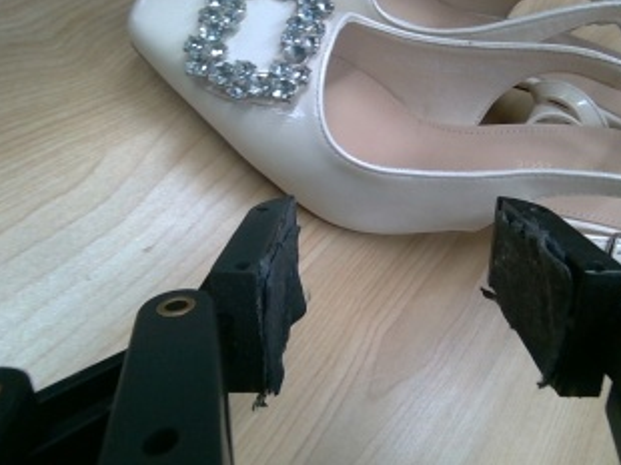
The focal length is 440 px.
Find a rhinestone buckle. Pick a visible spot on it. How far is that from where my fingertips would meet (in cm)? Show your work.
Where the fingertips would meet: pixel (391, 232), depth ≈ 11.2 cm
Rhinestone buckle: pixel (245, 83), depth ≈ 14.3 cm
Forward = object depth − fingertip depth = 14.3 − 11.2 = 3.1 cm
Right of the fingertips ≈ -4.5 cm
Down from the fingertips ≈ -4.9 cm
Straight-line distance = √(forward² + right² + down²) = √(3.1² + (-4.5)² + (-4.9)²) = 7.3 cm
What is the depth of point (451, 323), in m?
0.190
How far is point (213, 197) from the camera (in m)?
0.164
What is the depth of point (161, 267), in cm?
14.8
